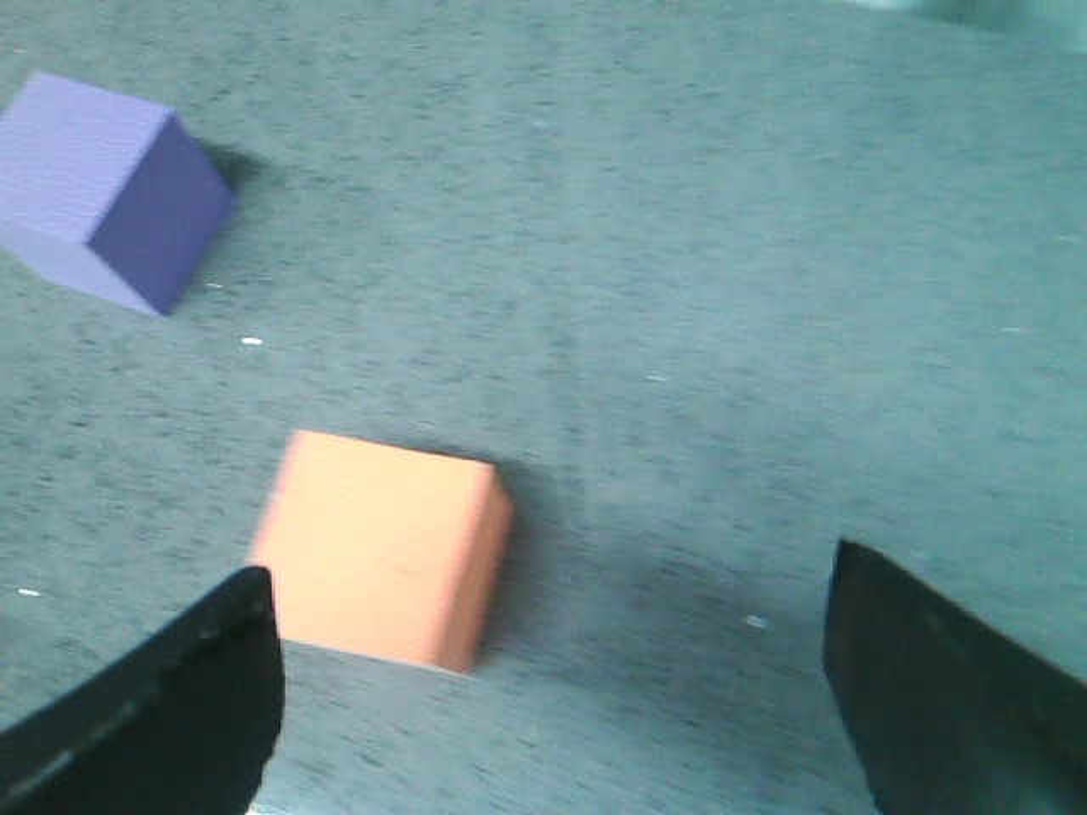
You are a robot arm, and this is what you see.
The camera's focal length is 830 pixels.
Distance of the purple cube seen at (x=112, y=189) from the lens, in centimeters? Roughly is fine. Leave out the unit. 29
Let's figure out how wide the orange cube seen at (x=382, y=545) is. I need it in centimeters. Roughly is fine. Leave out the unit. 6
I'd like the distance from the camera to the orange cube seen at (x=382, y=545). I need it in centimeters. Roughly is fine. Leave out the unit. 24
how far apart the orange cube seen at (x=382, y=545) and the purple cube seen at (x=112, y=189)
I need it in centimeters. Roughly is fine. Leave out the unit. 16
